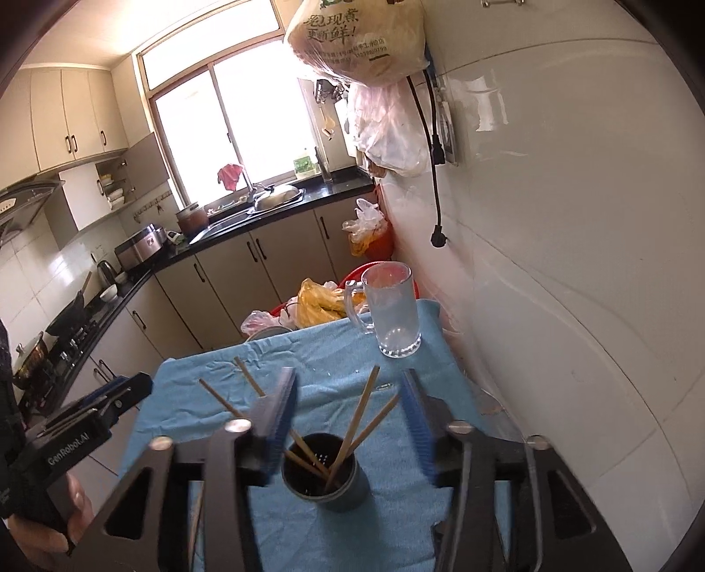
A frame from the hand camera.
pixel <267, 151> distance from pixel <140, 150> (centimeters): 104.2
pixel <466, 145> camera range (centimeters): 35.6
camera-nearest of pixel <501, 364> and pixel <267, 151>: pixel <501, 364>
